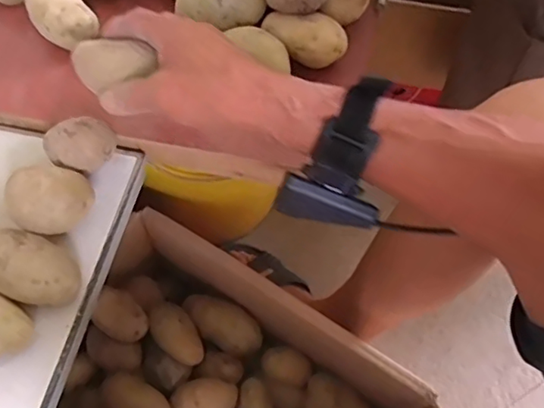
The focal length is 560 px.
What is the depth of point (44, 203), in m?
0.449
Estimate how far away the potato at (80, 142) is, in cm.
49.8
